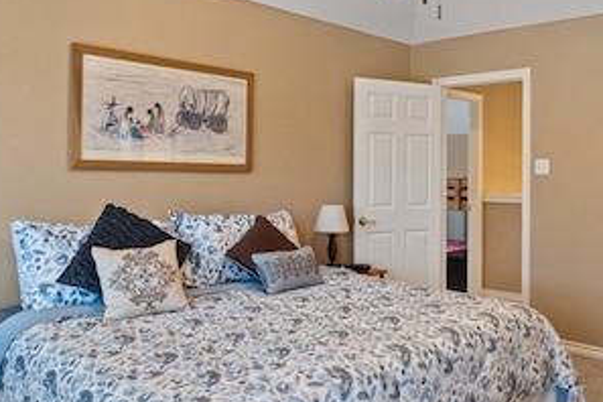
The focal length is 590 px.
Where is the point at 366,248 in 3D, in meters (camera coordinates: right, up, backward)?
(0.53, -0.37, -4.60)

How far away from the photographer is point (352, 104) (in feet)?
15.4

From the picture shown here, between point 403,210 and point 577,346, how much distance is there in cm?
169

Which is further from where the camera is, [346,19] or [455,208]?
[455,208]

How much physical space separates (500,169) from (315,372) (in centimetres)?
492

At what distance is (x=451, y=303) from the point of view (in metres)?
2.72

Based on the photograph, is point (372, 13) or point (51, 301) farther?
point (372, 13)

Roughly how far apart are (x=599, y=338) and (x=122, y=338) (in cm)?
317

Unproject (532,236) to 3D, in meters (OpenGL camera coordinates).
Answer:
(1.79, -0.28, -4.27)

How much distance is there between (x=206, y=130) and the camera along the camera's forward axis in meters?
3.93

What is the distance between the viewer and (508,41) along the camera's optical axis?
14.3ft

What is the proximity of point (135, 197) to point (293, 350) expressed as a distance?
1861mm

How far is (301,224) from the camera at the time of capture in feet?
14.7

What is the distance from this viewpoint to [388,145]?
4627 millimetres

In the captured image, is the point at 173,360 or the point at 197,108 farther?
the point at 197,108

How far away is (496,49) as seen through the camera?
4.46m

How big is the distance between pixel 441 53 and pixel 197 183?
238 centimetres

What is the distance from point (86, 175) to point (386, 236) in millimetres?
2194

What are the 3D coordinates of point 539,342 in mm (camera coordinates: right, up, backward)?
(1114, -664, -2604)

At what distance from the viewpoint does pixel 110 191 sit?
362 centimetres

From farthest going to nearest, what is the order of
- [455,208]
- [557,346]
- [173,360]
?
[455,208], [557,346], [173,360]

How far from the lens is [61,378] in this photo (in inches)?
88.4

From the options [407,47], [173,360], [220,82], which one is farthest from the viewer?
[407,47]
